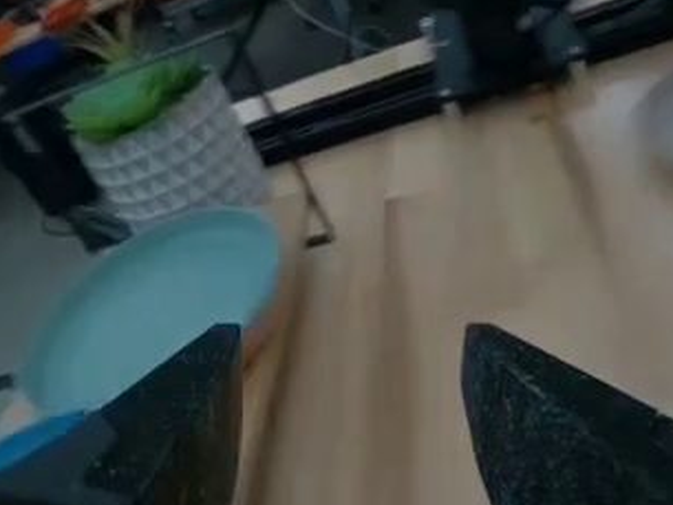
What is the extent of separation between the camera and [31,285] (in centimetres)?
287.6

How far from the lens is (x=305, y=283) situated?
525 millimetres

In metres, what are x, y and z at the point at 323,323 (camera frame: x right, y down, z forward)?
(-0.009, 0.047, 0.480)

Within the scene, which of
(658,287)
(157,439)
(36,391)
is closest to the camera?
(157,439)

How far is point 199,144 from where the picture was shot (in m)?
0.576

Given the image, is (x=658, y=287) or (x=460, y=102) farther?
(x=460, y=102)

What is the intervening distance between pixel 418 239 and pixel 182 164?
0.202 m

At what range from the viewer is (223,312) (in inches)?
18.07

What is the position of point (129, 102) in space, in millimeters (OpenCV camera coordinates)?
(-162, -117, 546)

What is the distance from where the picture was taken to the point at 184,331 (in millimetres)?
466

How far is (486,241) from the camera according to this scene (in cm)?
48.4

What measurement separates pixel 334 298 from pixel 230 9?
4.009 metres

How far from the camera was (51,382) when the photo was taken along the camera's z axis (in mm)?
472

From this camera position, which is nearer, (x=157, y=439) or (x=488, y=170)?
(x=157, y=439)

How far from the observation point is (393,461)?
0.367m

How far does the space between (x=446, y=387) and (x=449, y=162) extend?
0.240 meters

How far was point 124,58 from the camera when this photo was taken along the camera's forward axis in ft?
1.894

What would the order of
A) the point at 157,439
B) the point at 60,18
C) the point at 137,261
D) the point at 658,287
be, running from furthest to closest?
the point at 60,18 → the point at 137,261 → the point at 658,287 → the point at 157,439

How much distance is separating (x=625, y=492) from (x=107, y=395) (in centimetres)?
41.6

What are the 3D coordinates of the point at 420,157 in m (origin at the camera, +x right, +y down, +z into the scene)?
(0.069, -0.080, 0.603)

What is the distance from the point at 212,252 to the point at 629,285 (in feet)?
0.897

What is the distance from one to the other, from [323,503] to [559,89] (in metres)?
0.402

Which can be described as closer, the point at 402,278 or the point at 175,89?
the point at 402,278
